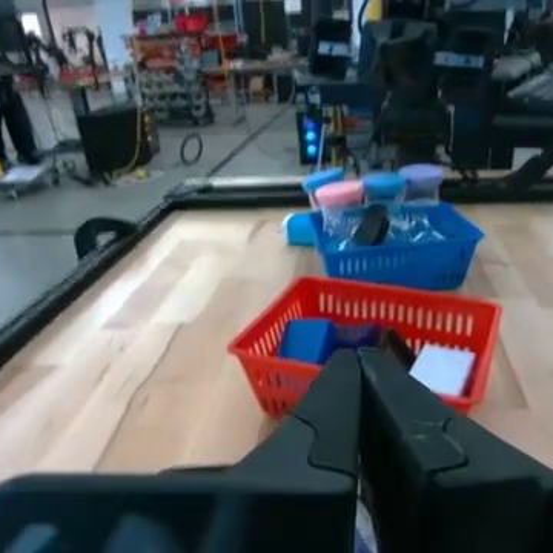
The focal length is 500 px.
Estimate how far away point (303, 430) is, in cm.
6.7
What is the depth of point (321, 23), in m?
0.532
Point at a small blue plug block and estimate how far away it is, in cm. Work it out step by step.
Location: (309, 343)
Opposite edges: (281, 338), (336, 343)
Size in the image = √((336 − 281)² + (343 − 338)²) = 55 px
Real size ≈ 3.9 cm
Distance from the camera = focal length × real size ÷ size in the image = 500 × 3.9 ÷ 55 = 35.5 cm
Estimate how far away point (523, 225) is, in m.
0.618
